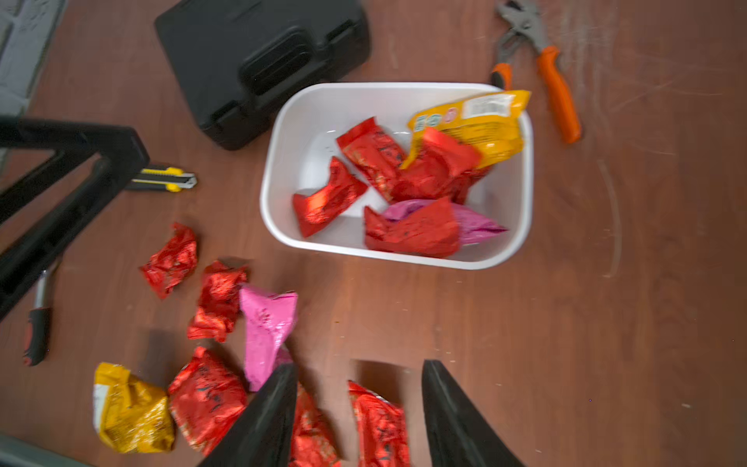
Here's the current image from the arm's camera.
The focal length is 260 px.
Since the storage box at 330,107 won't move, the yellow bag at 133,423 must go to the right in the image to meet it.
Toward the yellow bag at 133,423, the pliers at 519,18 needs a camera-frame move of 42.5 cm to the left, 42.7 cm down and 6.7 cm back.
Toward the yellow bag at 133,423, the storage box at 330,107 must move in the image in this vertical direction: down.
